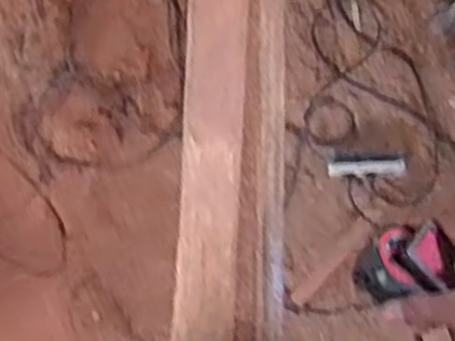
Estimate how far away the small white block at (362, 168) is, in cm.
171.3
